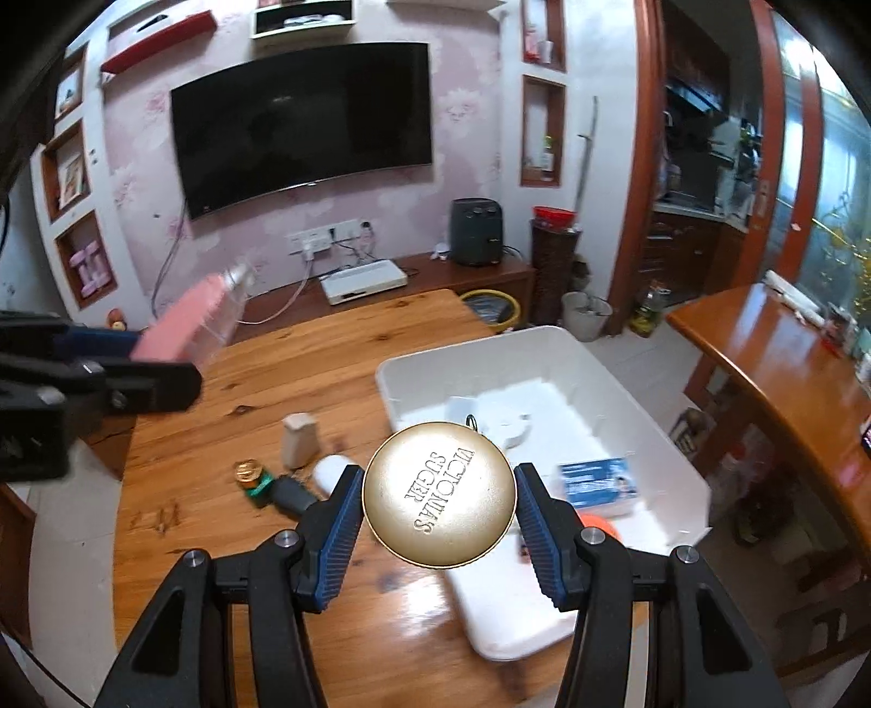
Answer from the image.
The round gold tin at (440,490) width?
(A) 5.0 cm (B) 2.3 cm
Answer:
(A) 5.0 cm
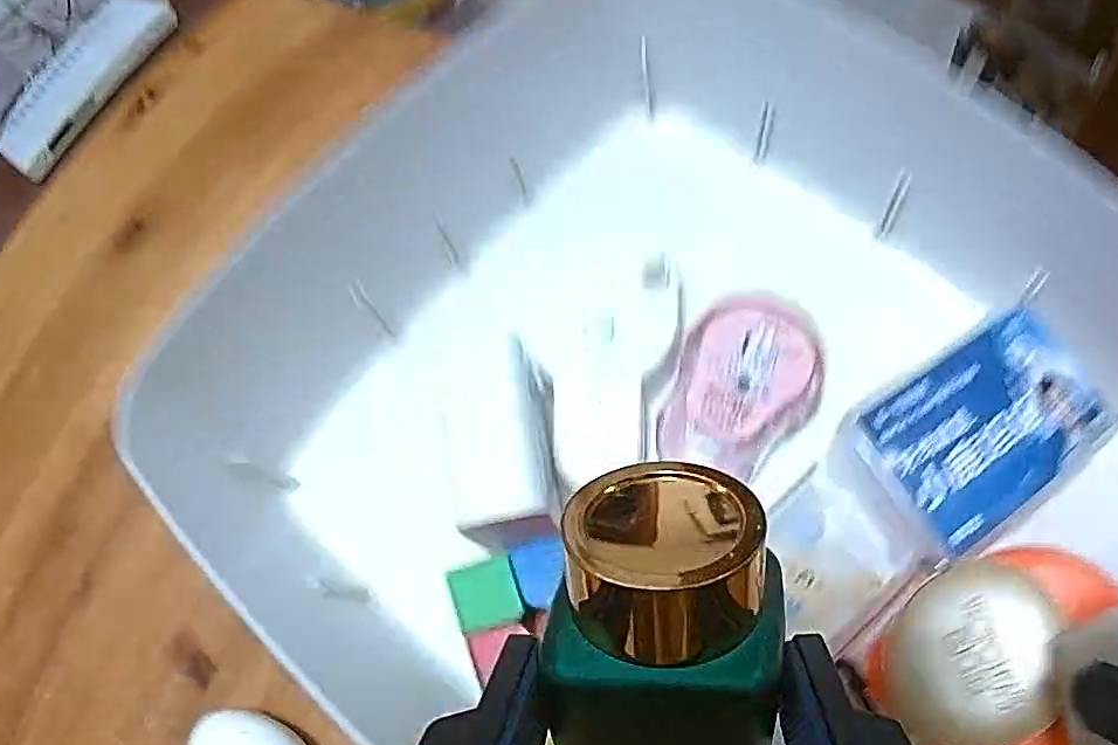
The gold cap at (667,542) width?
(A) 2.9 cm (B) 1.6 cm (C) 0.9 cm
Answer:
(A) 2.9 cm
